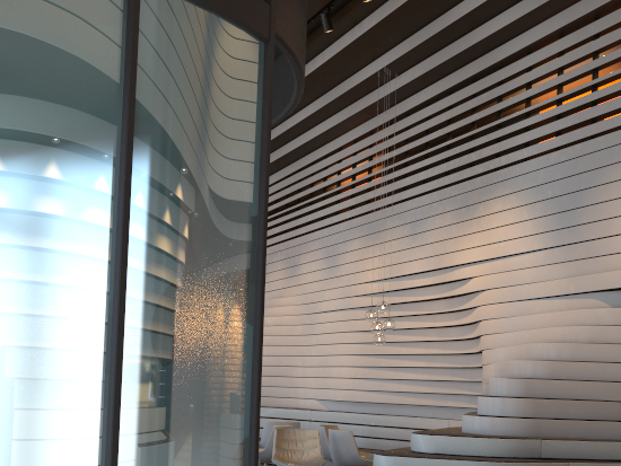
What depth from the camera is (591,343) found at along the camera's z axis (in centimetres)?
966

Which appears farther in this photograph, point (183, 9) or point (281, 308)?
point (281, 308)

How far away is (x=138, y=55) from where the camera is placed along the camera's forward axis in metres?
2.76

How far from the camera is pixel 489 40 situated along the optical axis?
39.3ft

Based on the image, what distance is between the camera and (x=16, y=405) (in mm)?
2423

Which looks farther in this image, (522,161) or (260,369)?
(522,161)

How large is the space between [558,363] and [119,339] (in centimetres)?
744

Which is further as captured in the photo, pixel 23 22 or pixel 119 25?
pixel 119 25

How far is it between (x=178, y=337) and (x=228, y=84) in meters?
0.80

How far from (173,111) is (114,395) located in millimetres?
826

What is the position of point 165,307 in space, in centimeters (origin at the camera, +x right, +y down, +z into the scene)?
(-41, 21, 276)

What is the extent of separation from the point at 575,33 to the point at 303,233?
24.6ft

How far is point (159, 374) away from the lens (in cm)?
272

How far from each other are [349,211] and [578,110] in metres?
5.50

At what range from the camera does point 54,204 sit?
2.55 m

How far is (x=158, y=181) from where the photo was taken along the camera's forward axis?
2778mm

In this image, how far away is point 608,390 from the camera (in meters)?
9.23

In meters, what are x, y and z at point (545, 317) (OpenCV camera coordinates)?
(2.47, 0.90, 10.56)

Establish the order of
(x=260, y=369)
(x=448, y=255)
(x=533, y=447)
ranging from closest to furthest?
(x=260, y=369) → (x=533, y=447) → (x=448, y=255)

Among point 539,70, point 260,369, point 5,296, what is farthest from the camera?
point 539,70

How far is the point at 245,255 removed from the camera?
122 inches

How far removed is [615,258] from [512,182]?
82.5 inches

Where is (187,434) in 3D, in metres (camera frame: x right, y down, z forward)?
(-0.35, 0.58, 2.79)
